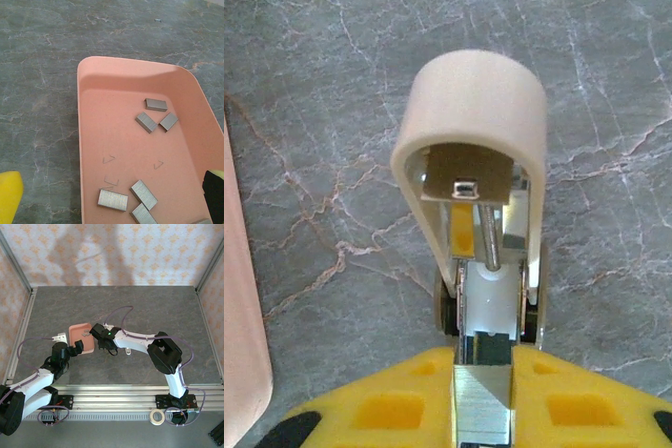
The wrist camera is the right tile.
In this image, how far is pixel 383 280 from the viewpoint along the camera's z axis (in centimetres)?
13.0

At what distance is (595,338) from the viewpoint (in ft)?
0.38

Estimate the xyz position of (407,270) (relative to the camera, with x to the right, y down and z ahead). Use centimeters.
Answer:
(-1.2, 1.4, 12.8)

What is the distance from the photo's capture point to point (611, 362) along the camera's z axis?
117 millimetres

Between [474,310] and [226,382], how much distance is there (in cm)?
6.9

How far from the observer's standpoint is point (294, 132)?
0.13m

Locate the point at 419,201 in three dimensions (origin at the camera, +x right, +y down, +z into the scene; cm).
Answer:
(-0.5, -0.4, 6.8)

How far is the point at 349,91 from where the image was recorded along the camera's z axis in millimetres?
128

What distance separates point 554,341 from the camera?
0.12m

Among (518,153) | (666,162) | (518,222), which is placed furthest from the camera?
(666,162)

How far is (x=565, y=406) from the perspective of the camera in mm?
70

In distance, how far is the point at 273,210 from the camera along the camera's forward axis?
13.6 centimetres

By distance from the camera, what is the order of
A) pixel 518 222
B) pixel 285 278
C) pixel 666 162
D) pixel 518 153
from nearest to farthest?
pixel 518 153 → pixel 518 222 → pixel 666 162 → pixel 285 278

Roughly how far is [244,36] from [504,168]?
0.12 meters

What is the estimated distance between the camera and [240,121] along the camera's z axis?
13.7 cm

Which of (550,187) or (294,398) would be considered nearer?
(550,187)

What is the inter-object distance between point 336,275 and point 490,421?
6.4 centimetres

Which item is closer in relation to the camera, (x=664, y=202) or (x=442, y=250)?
(x=442, y=250)

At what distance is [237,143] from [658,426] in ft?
0.45

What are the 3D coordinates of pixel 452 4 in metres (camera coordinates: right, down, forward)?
(0.001, -0.065, 0.120)

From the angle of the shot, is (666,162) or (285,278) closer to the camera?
(666,162)

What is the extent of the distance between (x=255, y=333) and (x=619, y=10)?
5.65 inches

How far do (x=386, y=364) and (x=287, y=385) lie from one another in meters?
0.04
